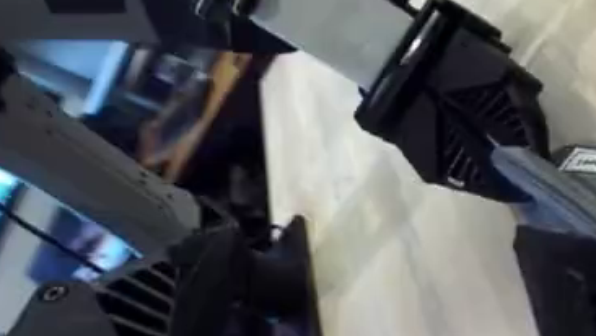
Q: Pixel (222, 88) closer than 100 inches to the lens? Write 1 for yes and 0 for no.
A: 1
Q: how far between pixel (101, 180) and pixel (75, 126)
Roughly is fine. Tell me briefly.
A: About 2 inches, straight-line.
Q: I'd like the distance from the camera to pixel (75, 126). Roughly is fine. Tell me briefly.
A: Roughly 20 inches.
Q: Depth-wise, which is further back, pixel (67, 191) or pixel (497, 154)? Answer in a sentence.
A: Pixel (67, 191) is the farther one.
